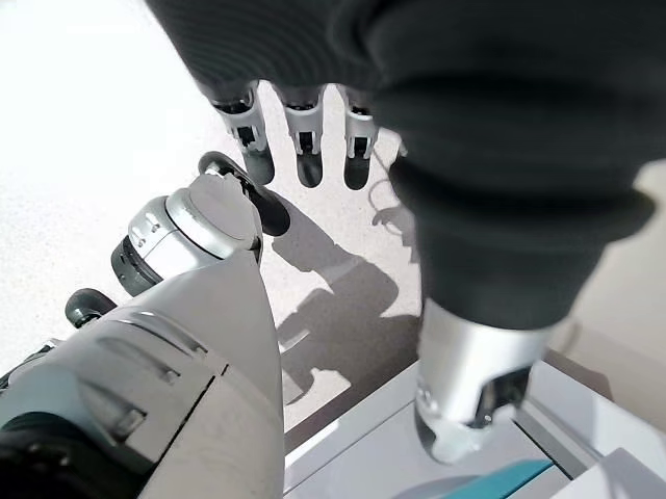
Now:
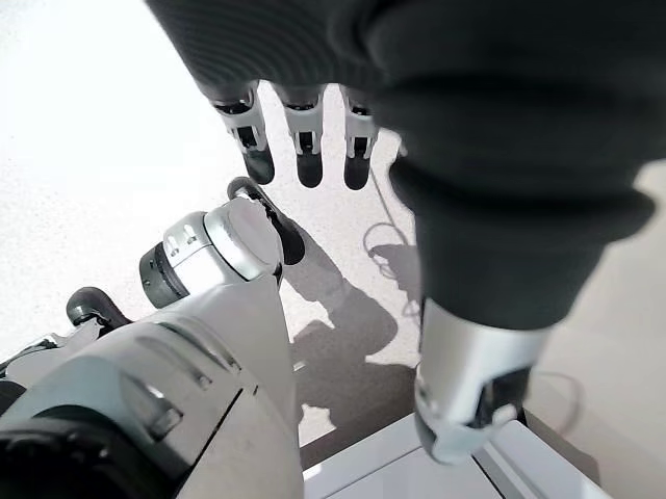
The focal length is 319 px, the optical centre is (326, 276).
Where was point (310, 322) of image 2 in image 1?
[311, 291]
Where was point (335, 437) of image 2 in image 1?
[352, 392]
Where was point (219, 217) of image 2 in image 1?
[180, 200]
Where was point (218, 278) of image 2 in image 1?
[190, 262]
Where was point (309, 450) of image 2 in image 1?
[328, 409]
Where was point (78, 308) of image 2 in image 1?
[77, 310]
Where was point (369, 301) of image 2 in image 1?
[365, 260]
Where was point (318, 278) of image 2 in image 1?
[310, 244]
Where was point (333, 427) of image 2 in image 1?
[349, 384]
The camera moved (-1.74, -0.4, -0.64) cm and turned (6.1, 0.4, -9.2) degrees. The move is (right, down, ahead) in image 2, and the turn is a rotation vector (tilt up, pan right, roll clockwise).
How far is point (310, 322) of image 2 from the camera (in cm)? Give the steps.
Match in image 1: (311, 291)
Lens distortion: small
Without the rotation = (311, 291) rotated by (-6.1, -0.4, 9.2) degrees = (304, 322)
Disparity in x = 304 - 310 = -6 px, too small to triangulate
Estimated depth ≈ 72.2 cm
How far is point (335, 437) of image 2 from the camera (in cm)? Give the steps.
Match in image 1: (352, 392)
Lens distortion: small
Without the rotation = (352, 392) rotated by (-6.1, -0.4, 9.2) degrees = (328, 435)
Disparity in x = 328 - 335 = -7 px, too small to triangulate
Estimated depth ≈ 76.8 cm
